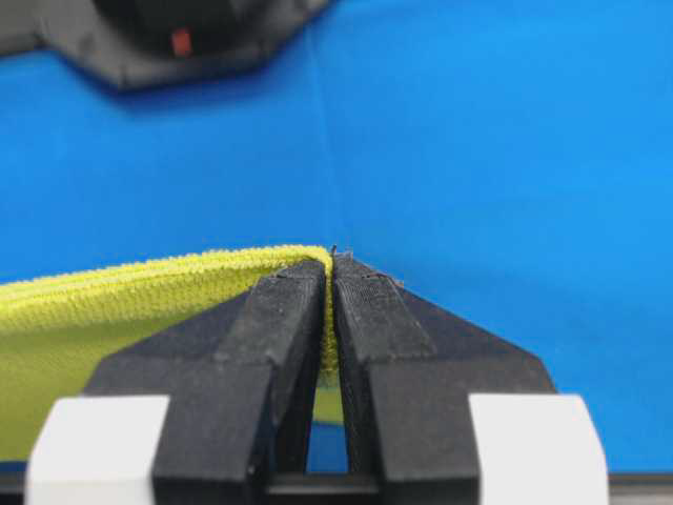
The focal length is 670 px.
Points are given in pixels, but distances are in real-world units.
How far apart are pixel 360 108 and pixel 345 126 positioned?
1.0 centimetres

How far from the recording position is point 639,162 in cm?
25.8

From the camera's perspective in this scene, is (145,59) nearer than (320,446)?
No

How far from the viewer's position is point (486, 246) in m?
0.250

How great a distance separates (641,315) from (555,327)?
0.099ft

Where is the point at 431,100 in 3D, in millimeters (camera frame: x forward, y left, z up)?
(284, -45, 63)

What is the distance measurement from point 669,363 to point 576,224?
58mm

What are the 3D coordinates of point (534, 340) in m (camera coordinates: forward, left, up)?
(0.233, -0.073, -0.032)

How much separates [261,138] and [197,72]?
0.047 m

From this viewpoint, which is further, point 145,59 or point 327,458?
point 145,59

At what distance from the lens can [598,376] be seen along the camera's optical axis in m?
0.226

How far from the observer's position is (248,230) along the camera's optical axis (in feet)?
0.878

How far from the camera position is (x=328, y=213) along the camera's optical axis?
0.267 meters

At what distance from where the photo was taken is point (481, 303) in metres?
0.241

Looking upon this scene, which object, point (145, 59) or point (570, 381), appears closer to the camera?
point (570, 381)

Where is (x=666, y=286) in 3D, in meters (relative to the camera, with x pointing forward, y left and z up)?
(0.236, -0.121, -0.014)

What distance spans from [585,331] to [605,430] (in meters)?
0.034

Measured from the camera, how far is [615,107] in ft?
0.893

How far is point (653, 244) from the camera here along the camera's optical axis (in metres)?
0.243

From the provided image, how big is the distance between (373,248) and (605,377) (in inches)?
3.65

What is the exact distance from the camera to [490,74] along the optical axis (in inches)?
11.25
